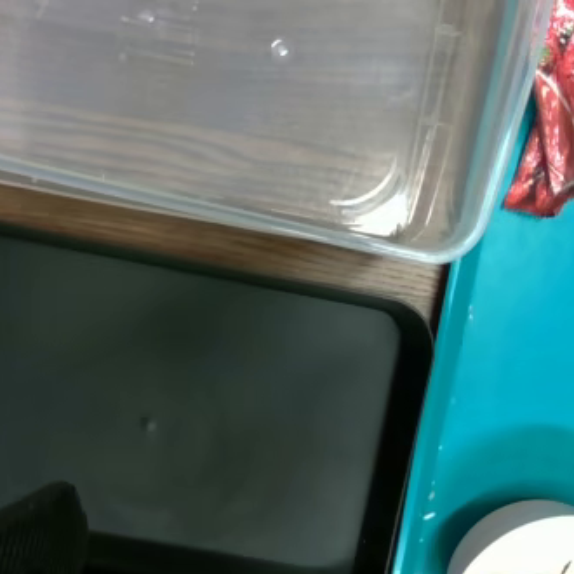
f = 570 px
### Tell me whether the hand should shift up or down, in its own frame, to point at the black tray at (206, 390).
down

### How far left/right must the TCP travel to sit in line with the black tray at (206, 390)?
left by 8.1 centimetres

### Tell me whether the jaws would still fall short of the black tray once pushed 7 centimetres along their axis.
yes

